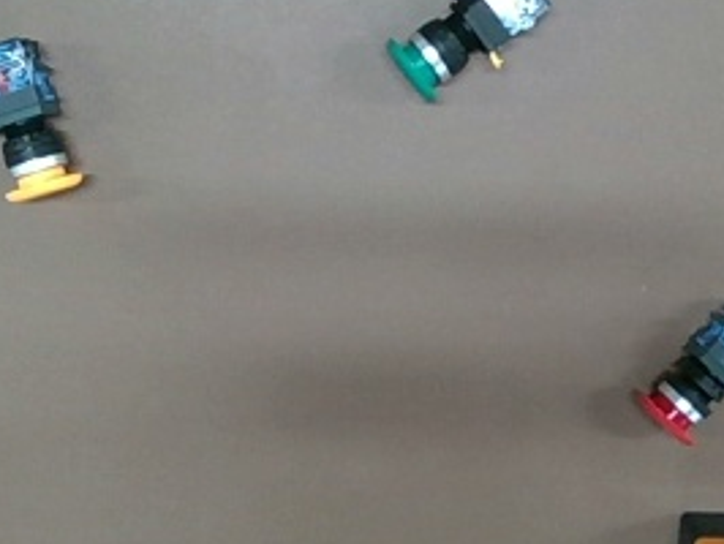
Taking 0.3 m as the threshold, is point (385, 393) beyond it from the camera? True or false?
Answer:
True
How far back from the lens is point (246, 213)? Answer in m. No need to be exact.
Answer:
About 0.56 m
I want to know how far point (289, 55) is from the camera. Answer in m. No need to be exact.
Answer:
About 0.54 m
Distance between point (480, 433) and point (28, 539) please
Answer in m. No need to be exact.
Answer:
About 0.26 m
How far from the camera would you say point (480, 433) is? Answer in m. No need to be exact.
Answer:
About 0.58 m
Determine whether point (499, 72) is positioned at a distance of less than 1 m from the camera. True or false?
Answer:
True
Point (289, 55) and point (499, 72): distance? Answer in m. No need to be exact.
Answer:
About 0.11 m
